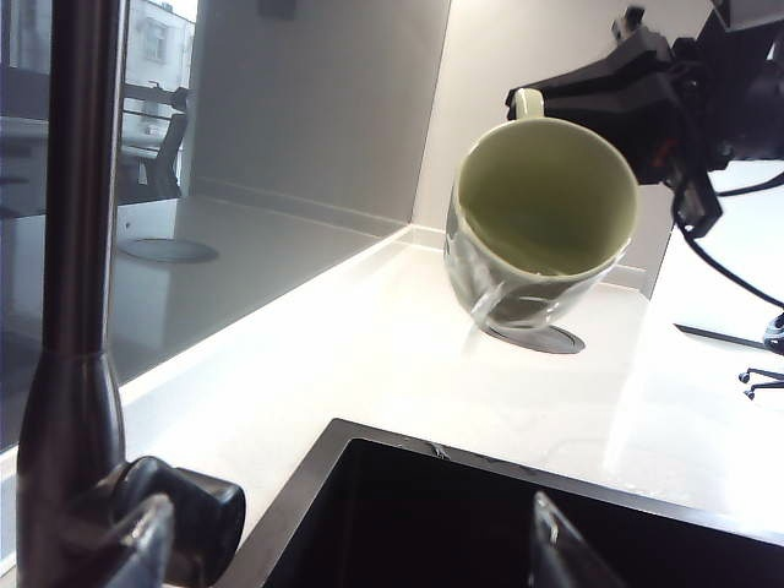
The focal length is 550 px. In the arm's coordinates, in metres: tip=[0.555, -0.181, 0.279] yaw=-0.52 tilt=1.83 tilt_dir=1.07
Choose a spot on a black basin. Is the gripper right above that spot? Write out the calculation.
Black basin: pixel (382, 508)
Where the gripper would land: below the picture
Offset right in the picture ≈ 0.009 m
Offset up in the picture ≈ 0.327 m
Picture right, in the arm's axes = (cos(yaw), sin(yaw)) = (cos(-0.52), sin(-0.52)) = (0.868, -0.497)
Picture up, in the arm's axes = (-sin(yaw), cos(yaw)) = (0.497, 0.868)
Move = offset right × picture right + offset up × picture up = 0.009 × (0.868, -0.497) + 0.327 × (0.497, 0.868) = (0.170, 0.279) m
Target = tip + move = (0.555, -0.181) + (0.170, 0.279) = (0.725, 0.098) m
Distance to move = √(0.170² + 0.279²) = 0.327 m
Lined up (within 0.02 m)? 0.327 ≥ 0.02, so no
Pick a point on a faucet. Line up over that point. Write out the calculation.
Faucet: pixel (88, 535)
Where the gripper would land: below the picture
Offset right in the picture ≈ -0.110 m
Offset up in the picture ≈ 0.110 m
Picture right, in the arm's axes = (cos(yaw), sin(yaw)) = (cos(-0.52), sin(-0.52)) = (0.868, -0.497)
Picture up, in the arm's axes = (-sin(yaw), cos(yaw)) = (0.497, 0.868)
Move = offset right × picture right + offset up × picture up = -0.110 × (0.868, -0.497) + 0.110 × (0.497, 0.868) = (-0.041, 0.150) m
Target = tip + move = (0.555, -0.181) + (-0.041, 0.150) = (0.514, -0.031) m
Distance to move = √((-0.041)² + 0.150²) = 0.156 m
Lined up before the move (within 0.02 m)? 0.156 ≥ 0.02, so no
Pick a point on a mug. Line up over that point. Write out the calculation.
Mug: pixel (543, 207)
Where the gripper would land: below the picture
Offset right in the picture ≈ 0.083 m
Offset up in the picture ≈ 0.230 m
Picture right, in the arm's axes = (cos(yaw), sin(yaw)) = (cos(-0.52), sin(-0.52)) = (0.868, -0.497)
Picture up, in the arm's axes = (-sin(yaw), cos(yaw)) = (0.497, 0.868)
Move = offset right × picture right + offset up × picture up = 0.083 × (0.868, -0.497) + 0.230 × (0.497, 0.868) = (0.186, 0.158) m
Target = tip + move = (0.555, -0.181) + (0.186, 0.158) = (0.741, -0.023) m
Distance to move = √(0.186² + 0.158²) = 0.244 m
Lined up before the move (within 0.02 m)? 0.244 ≥ 0.02, so no
